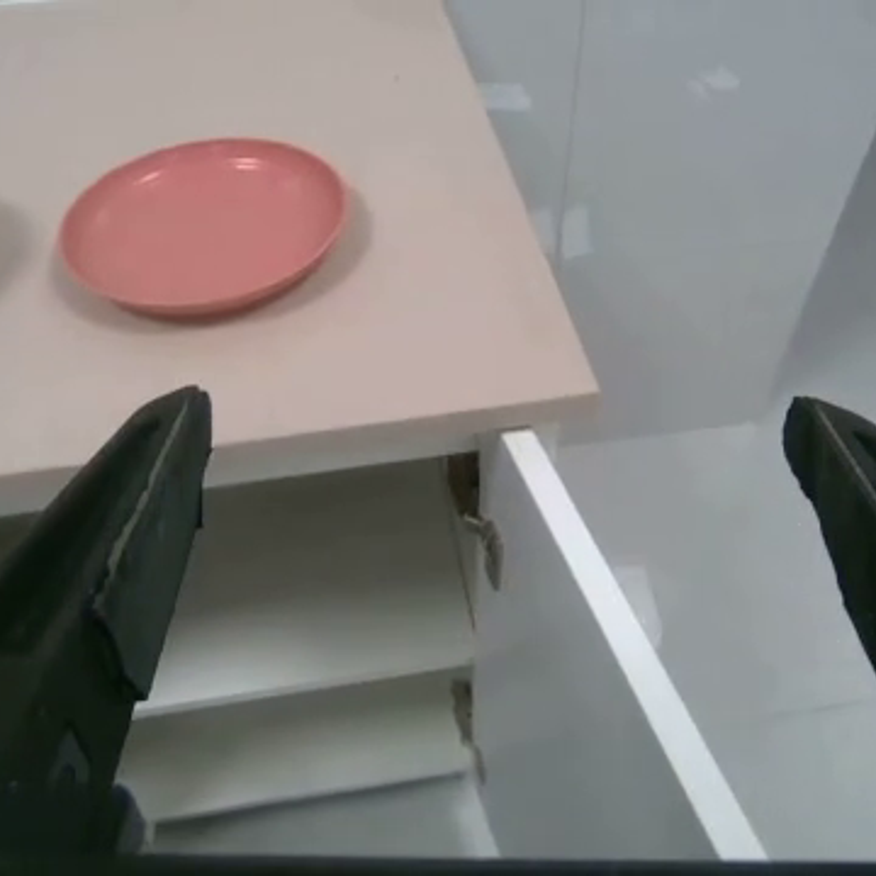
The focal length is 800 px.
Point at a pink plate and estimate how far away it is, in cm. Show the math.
Location: (195, 232)
Edges: (62, 227), (339, 227)
Size in the image = 339 − 62 = 277 px
Actual size ≈ 16.3 cm
Distance = focal length × actual size ÷ size in the image = 800 × 16.3 ÷ 277 = 47.1 cm
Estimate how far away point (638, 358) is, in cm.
127.6
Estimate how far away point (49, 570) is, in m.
0.087
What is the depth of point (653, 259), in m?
1.114
